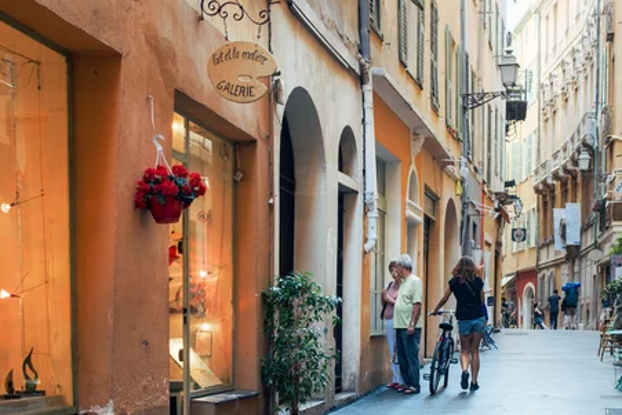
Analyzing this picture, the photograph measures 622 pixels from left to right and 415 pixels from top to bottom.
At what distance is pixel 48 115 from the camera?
21.8 feet

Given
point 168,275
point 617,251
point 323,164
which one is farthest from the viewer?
point 617,251

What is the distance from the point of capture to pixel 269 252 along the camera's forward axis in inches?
395

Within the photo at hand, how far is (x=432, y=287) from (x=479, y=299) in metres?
8.17

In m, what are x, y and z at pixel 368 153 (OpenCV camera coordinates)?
(0.75, -0.70, 14.62)

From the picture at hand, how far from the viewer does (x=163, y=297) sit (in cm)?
743

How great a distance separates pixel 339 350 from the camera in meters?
13.8

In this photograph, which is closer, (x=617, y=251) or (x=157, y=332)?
(x=157, y=332)

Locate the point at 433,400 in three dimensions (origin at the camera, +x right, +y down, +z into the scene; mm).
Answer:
(1496, 2354, 13762)

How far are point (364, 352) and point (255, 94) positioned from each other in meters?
6.96

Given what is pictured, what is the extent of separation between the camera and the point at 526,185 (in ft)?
200

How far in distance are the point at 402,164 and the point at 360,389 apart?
483 centimetres

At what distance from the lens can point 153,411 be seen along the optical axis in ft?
23.7

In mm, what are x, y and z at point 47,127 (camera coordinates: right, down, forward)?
(-1562, -475, 6645)

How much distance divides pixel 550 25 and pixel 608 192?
24.6 m

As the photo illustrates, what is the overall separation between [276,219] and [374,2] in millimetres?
5915

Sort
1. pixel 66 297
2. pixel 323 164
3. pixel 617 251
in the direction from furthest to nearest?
pixel 617 251, pixel 323 164, pixel 66 297

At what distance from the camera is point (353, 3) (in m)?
14.3

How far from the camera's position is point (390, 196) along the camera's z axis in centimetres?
1745

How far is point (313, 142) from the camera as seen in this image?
12.3m

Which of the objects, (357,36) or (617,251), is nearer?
(357,36)

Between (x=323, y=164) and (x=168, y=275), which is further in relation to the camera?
(x=323, y=164)

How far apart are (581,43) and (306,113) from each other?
36148 millimetres
